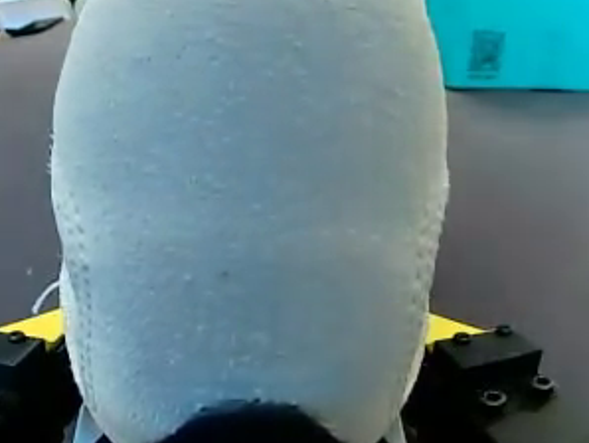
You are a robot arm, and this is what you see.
Question: If I'm looking through this camera, how far away is point (453, 178)?
Answer: about 237 mm

Question: If I'm looking through this camera, how far away is point (554, 214)?
Answer: about 209 mm

Question: If I'm looking through this camera, how far away is point (477, 40)?
Answer: about 345 mm

